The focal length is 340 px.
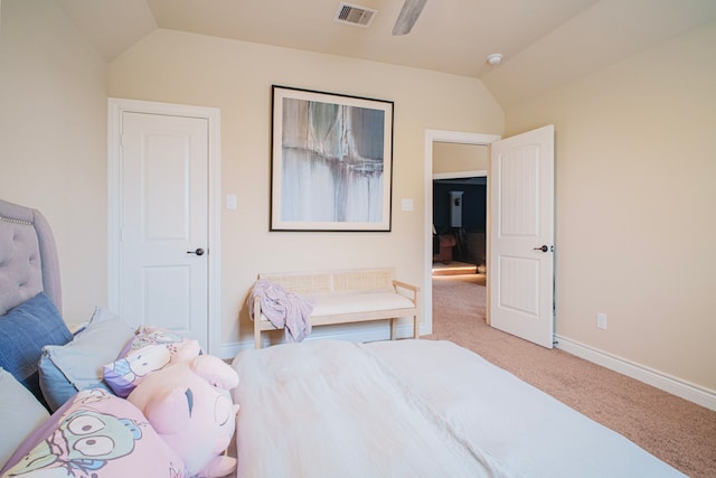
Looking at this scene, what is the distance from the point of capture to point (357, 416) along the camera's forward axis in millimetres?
1018

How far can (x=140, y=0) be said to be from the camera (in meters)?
2.34

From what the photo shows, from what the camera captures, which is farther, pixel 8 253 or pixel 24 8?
pixel 24 8

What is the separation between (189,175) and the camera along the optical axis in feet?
9.30

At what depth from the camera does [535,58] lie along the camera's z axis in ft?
10.1

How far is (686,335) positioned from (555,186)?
1558 mm

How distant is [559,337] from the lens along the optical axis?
321cm

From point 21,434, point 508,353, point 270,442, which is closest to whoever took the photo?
point 21,434

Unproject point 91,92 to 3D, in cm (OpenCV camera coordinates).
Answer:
(-186, -102, 235)

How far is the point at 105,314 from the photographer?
1.40m

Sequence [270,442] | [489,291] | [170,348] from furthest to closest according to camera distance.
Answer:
[489,291]
[170,348]
[270,442]

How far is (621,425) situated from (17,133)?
3.51 metres

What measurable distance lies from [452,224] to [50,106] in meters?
8.64

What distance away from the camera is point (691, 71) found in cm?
227

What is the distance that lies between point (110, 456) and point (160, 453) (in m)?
0.11

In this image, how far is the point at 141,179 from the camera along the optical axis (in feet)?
8.98

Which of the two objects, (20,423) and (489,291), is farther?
(489,291)

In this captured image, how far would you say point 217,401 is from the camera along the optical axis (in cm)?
87

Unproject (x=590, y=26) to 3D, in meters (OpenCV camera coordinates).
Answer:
(1.77, -1.62, 2.57)

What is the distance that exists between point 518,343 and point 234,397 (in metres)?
2.98

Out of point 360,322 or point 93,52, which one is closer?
point 93,52

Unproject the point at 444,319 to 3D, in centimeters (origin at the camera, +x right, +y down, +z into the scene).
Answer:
(106, 99, 413)

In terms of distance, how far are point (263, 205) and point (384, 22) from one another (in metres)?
1.80
